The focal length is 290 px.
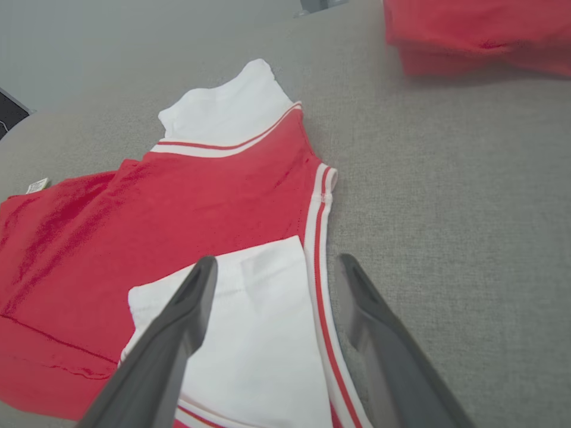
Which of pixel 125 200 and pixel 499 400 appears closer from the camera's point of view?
pixel 499 400

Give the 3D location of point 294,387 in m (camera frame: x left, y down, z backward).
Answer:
(-0.004, 0.090, -0.151)

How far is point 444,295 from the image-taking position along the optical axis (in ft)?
0.51

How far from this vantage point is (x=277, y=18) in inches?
23.68

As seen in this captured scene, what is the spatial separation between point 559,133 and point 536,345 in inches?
4.82

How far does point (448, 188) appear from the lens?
0.18 m

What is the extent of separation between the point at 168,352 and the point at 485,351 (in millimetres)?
145

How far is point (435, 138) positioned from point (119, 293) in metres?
0.26

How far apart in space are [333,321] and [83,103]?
1.702 feet

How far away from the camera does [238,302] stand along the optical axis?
180 mm

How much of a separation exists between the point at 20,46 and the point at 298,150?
3.128ft

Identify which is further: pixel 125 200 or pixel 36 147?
pixel 36 147

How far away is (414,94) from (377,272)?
13.7cm

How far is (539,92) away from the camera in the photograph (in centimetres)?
18.8

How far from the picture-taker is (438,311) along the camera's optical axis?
0.499ft

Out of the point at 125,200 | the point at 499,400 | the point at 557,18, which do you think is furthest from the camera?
the point at 125,200

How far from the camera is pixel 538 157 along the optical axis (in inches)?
6.67

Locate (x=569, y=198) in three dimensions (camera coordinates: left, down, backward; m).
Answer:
(-0.149, -0.008, -0.155)

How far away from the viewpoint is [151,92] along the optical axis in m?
0.37

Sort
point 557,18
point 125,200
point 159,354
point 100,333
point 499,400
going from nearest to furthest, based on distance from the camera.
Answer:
point 159,354 → point 499,400 → point 557,18 → point 100,333 → point 125,200

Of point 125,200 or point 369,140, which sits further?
point 125,200

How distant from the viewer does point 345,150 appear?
0.21 m

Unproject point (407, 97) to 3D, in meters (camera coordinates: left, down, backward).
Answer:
(-0.089, -0.085, -0.218)
